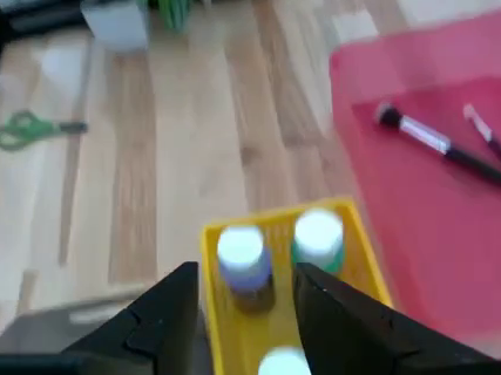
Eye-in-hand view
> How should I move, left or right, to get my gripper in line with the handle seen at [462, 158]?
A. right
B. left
A. right
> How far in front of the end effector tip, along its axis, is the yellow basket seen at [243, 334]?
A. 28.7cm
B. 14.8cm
B. 14.8cm
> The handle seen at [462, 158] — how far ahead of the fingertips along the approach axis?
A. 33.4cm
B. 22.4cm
B. 22.4cm
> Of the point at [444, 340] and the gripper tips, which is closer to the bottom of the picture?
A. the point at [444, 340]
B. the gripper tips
A. the point at [444, 340]
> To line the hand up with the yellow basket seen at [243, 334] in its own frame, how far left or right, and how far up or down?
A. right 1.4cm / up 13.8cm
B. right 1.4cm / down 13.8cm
B. right 1.4cm / down 13.8cm
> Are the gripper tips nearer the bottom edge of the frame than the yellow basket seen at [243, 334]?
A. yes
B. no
B. no
